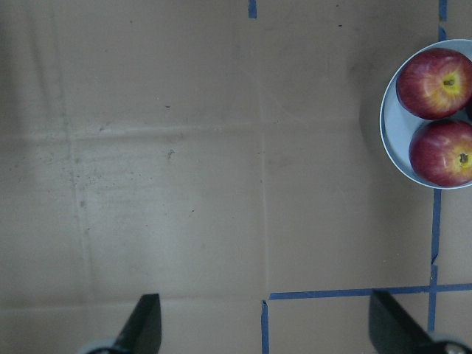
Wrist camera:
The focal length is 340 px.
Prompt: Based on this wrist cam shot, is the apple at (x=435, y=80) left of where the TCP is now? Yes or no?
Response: no

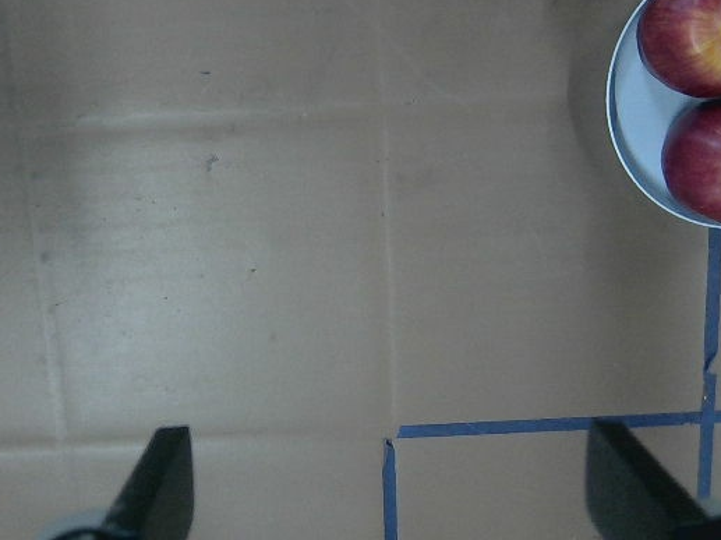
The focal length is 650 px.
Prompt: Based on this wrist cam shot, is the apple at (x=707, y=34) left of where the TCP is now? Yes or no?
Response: no

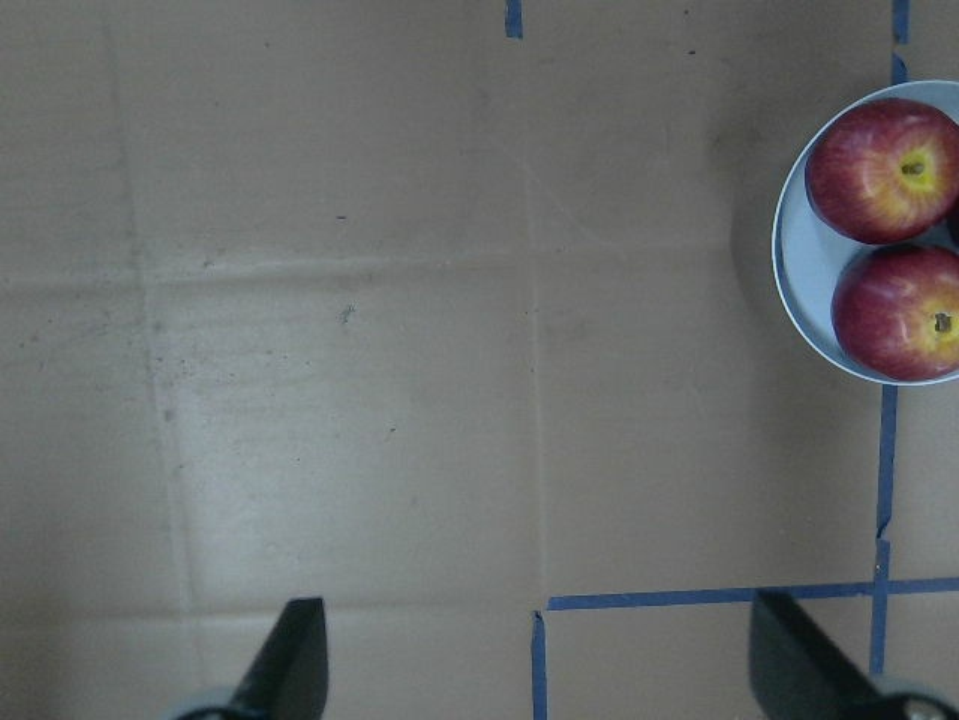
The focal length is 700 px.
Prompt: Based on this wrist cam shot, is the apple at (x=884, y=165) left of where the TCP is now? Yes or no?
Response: no

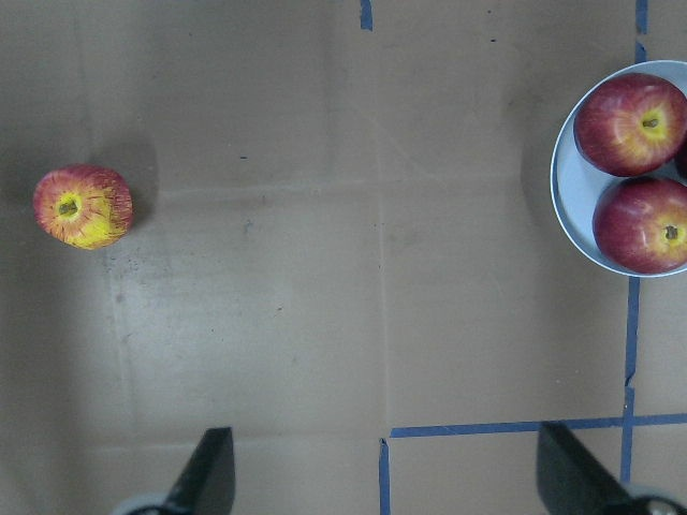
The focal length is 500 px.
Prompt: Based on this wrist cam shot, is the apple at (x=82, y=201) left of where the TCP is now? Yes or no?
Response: yes

